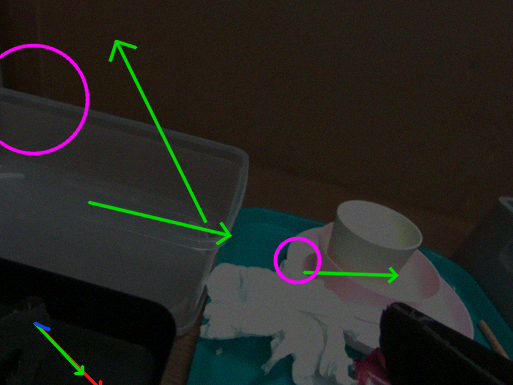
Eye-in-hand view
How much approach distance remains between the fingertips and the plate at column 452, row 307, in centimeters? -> 19.8
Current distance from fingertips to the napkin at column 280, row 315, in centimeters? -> 19.1
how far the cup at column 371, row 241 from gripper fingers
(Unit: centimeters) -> 23.5
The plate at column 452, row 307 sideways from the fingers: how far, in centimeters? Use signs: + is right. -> 24.4
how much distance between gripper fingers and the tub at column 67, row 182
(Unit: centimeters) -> 40.3
